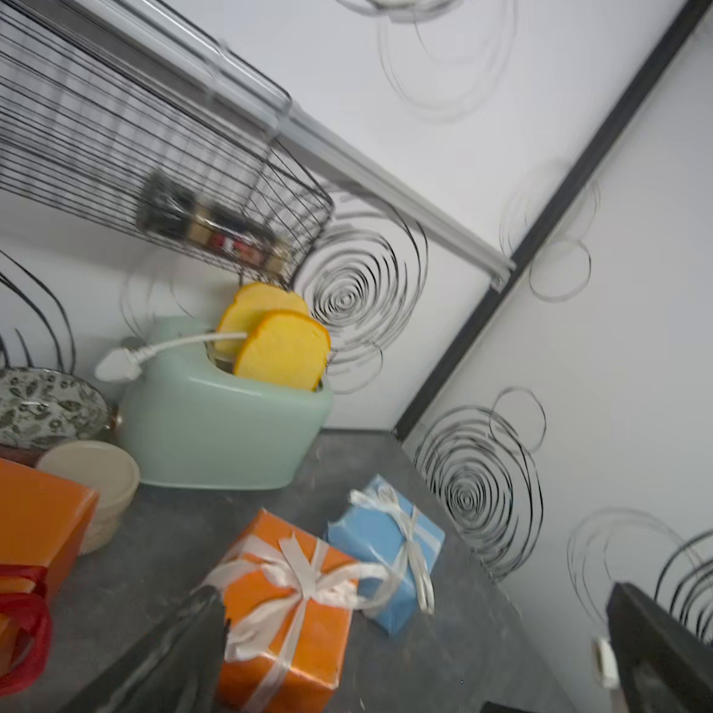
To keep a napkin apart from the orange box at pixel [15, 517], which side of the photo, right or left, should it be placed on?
right
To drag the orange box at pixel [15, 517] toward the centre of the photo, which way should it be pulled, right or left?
right
